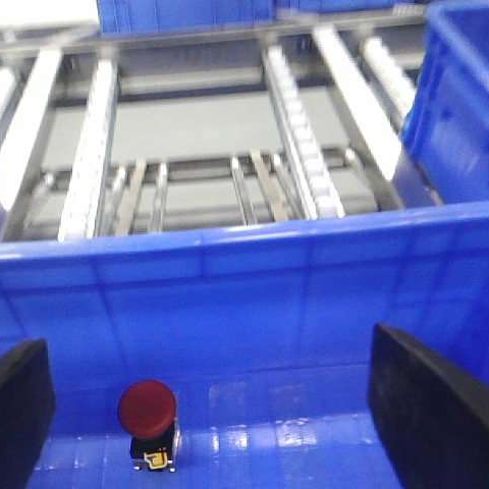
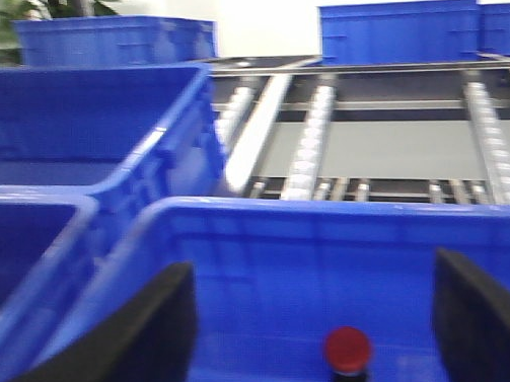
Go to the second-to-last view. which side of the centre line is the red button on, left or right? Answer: left
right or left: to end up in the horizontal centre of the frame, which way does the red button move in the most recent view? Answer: left
